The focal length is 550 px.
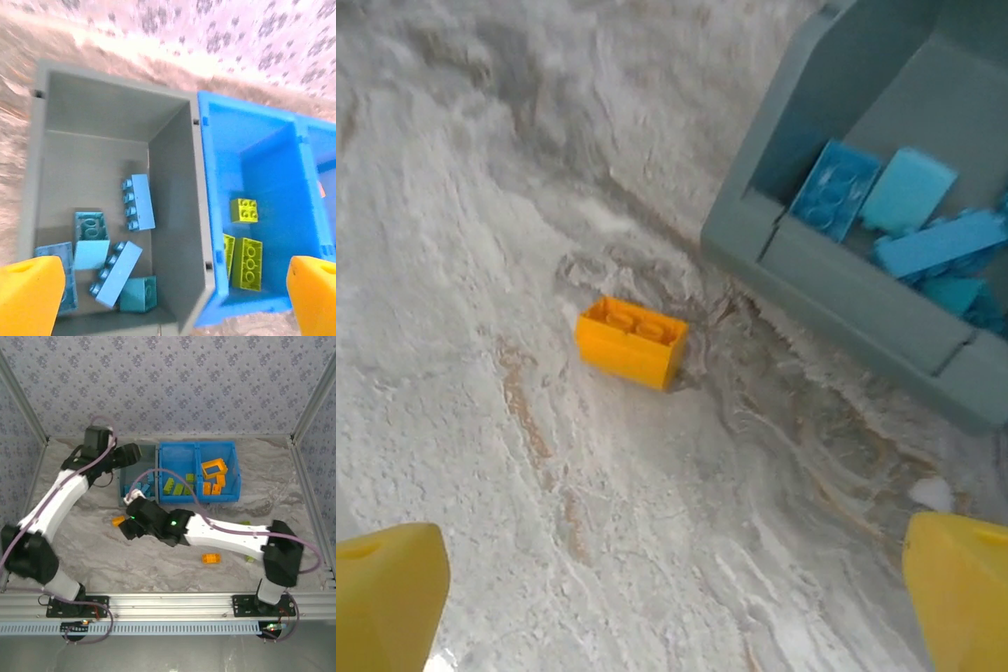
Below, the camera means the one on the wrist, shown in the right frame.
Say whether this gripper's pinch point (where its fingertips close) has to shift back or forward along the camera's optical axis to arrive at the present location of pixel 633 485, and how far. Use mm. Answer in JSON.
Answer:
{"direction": "forward", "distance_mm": 167}

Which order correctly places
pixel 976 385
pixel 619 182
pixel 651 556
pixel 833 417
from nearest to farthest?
pixel 976 385 → pixel 651 556 → pixel 833 417 → pixel 619 182

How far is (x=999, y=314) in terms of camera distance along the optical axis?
26.0cm

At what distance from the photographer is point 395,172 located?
33.8 cm

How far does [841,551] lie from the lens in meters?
0.246

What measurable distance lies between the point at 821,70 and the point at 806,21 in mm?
25

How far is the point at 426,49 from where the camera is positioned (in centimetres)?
37.9

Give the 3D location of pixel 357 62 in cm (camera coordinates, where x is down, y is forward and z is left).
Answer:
(-19.2, 37.7, 22.0)

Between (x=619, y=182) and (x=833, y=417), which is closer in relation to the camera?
(x=833, y=417)

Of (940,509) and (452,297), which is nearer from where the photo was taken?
(940,509)

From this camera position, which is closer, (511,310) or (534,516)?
(534,516)

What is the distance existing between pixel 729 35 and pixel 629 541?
1.081ft

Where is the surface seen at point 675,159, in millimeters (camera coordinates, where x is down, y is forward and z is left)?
(-107, 333, -2)

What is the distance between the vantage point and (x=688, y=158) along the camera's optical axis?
334 millimetres

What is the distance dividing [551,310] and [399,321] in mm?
85

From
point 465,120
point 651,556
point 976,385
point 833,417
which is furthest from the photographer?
point 465,120

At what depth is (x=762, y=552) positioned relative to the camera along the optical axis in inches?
9.73

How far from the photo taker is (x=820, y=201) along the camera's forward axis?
0.943 ft

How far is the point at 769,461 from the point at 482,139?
0.263 meters

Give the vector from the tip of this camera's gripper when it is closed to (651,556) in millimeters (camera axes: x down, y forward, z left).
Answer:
(65, 155, 10)

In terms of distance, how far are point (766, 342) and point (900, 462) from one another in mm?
87

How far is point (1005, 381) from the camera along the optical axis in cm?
21.1

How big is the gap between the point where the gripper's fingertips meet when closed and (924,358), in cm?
17.1

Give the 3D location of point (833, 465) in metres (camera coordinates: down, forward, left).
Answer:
(0.062, 0.261, -0.077)

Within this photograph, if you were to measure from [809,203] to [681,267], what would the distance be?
7.7 centimetres

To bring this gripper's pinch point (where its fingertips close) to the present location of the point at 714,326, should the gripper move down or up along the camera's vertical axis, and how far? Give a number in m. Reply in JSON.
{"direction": "up", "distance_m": 0.040}

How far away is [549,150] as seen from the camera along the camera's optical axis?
34.0cm
